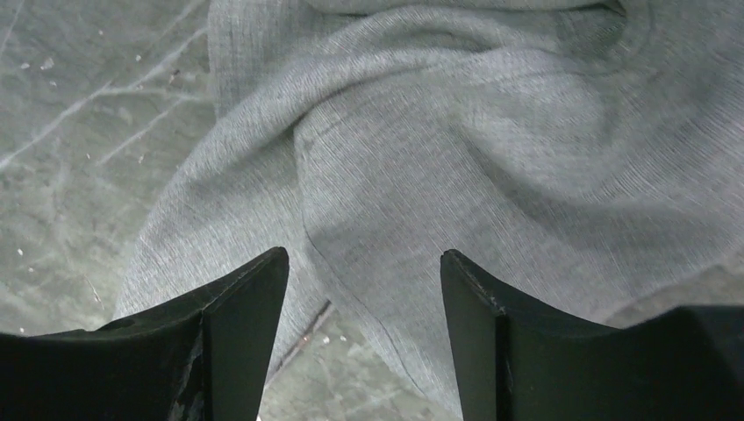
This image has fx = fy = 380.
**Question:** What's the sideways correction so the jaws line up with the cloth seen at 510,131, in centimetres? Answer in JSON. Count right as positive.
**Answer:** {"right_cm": 6}

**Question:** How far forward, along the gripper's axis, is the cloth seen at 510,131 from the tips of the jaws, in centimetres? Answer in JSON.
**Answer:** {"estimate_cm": 4}

